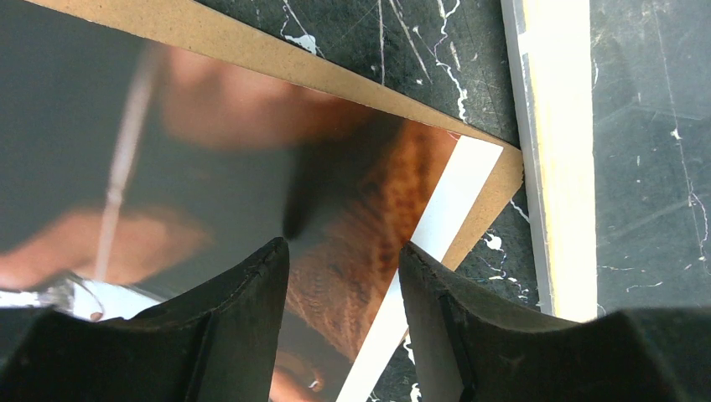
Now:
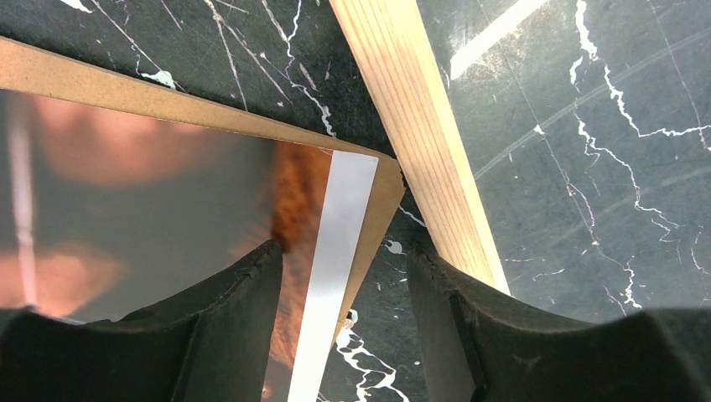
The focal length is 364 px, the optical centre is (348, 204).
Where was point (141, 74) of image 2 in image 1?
[284, 36]
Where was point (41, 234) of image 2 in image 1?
[132, 195]
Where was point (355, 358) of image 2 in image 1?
hidden
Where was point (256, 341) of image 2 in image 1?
on the gripper
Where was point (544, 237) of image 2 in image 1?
[650, 247]
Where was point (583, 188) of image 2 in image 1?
[705, 199]
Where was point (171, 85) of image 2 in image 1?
[312, 51]
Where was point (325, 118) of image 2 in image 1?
[461, 101]
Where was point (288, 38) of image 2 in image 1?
[446, 14]
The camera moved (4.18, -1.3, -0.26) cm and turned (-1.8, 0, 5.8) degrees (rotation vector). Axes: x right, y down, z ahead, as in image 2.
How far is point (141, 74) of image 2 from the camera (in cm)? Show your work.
Match in image 1: (284, 36)
Lens distortion: small
Corrected for the turn = (284, 36) rotated by (1.8, 0, -5.8) degrees = (266, 29)
Disparity in x = 266 - 141 = 125 px
Pixels from centre = 266 - 348 = -82 px
Depth = (focal length * move right - pixels from centre * move ahead) / disparity = (364 * 4.18 - (-82) * (-0.26)) / 125 = (1521.52 - 21.32) / 125 = 1500.2 / 125 = 12.0 cm
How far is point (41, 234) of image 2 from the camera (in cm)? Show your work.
Match in image 1: (132, 195)
Lens distortion: small
Corrected for the turn = (132, 195) rotated by (1.8, 0, -5.8) degrees = (132, 205)
Disparity in x = 132 - 41 = 91 px
Pixels from centre = 132 - 348 = -216 px
Depth = (focal length * move right - pixels from centre * move ahead) / disparity = (364 * 4.18 - (-216) * (-0.26)) / 91 = (1521.52 - 56.16) / 91 = 1465.36 / 91 = 16.1 cm
